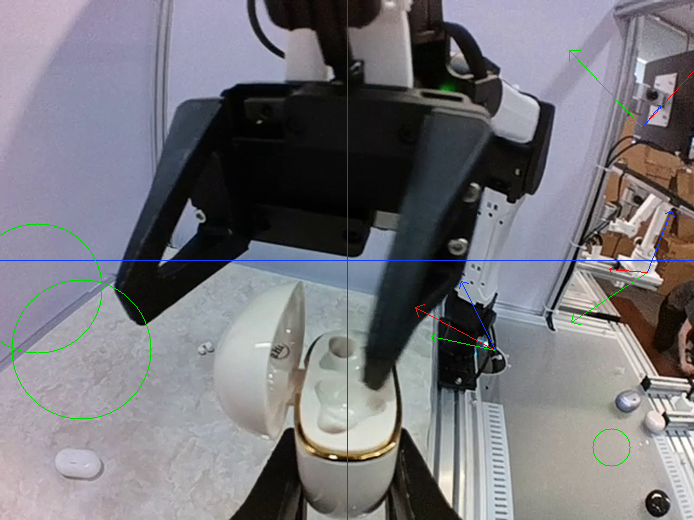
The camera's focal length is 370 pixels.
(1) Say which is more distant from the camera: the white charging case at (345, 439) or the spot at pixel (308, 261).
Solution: the spot at pixel (308, 261)
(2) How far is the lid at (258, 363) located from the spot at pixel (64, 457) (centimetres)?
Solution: 49.0 centimetres
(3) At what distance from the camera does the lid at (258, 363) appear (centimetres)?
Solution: 7.3 centimetres
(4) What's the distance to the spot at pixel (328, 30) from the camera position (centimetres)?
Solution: 10.6 centimetres
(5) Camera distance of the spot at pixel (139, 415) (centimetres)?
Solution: 44.5 centimetres
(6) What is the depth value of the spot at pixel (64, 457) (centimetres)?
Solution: 33.0 centimetres
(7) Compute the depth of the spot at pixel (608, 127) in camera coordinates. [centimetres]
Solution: 59.5 centimetres
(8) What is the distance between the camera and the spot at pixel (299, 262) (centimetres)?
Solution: 86.9 centimetres
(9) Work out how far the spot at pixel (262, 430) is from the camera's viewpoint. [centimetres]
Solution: 7.5 centimetres
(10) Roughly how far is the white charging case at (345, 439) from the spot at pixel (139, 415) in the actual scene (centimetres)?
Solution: 52.4 centimetres
